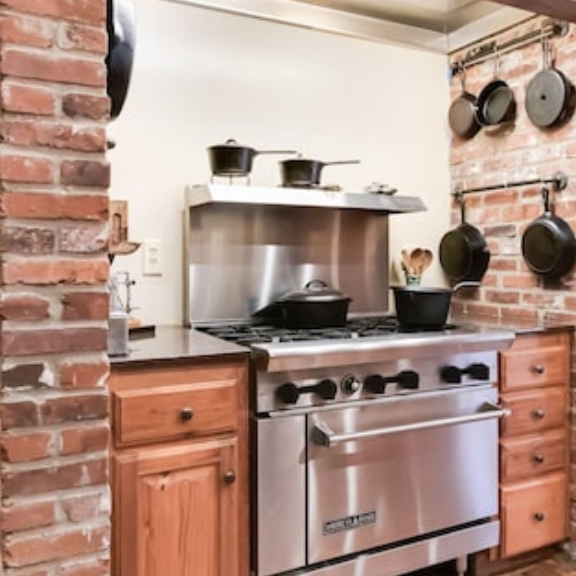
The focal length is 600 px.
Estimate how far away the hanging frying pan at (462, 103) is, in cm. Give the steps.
Edges: (458, 66), (467, 140)
Physical size ~ 35.3 cm
Apparent size = sqrt((467 - 458)**2 + (140 - 66)**2) = 75 px
Distance = focal length * physical size / apparent size = 600 * 35.3 / 75 = 282.4 cm
